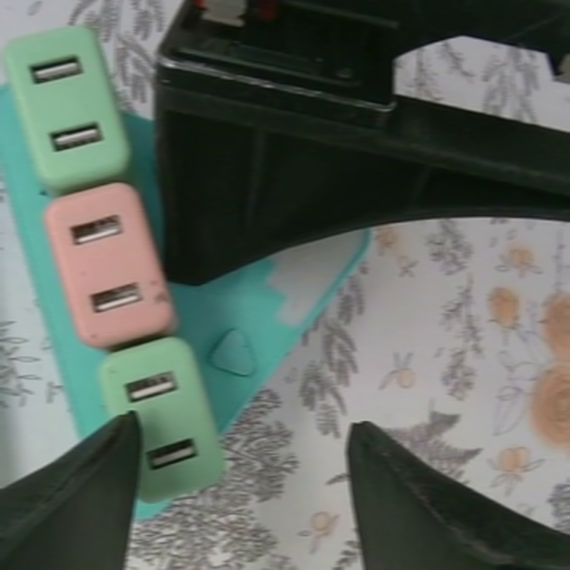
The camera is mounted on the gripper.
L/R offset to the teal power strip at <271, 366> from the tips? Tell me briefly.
8 millimetres to the right, roughly.
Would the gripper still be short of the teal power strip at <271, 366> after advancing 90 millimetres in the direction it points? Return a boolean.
False
